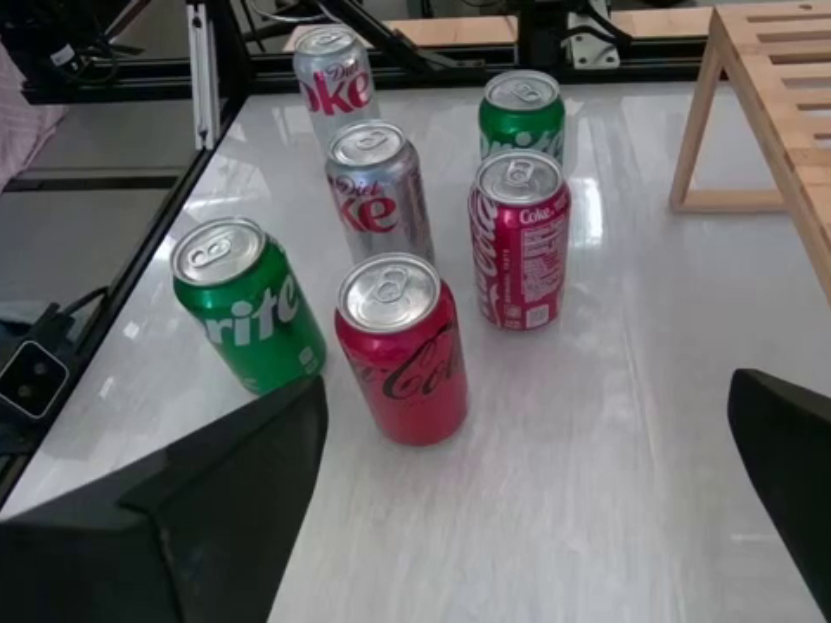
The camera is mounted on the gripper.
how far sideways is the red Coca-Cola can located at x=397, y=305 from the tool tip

5.1 cm left

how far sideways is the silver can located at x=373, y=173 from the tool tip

7.8 cm left

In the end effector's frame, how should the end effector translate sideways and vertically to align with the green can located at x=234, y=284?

14.5 cm left, then 4.1 cm down

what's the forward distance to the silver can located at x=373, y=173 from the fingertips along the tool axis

around 28.0 cm

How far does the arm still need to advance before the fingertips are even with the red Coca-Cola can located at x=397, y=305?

around 17.3 cm

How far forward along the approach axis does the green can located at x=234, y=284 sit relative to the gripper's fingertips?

around 20.0 cm

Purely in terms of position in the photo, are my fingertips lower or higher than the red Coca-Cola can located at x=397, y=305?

lower

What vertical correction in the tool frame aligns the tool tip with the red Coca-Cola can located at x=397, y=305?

4.3 cm down

